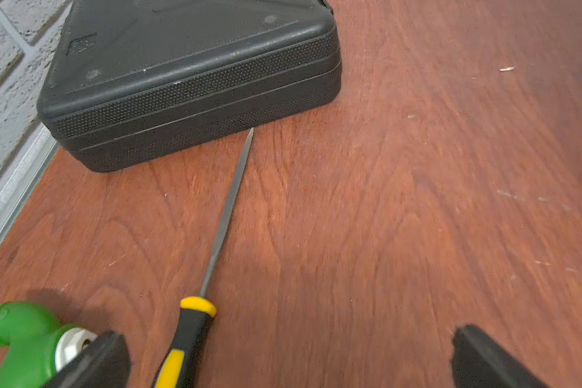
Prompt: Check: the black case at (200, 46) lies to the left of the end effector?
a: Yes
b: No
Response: a

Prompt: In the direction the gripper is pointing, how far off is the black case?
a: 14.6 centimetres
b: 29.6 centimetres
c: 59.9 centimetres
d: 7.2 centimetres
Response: a

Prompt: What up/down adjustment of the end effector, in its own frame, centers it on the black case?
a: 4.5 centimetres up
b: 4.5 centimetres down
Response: a

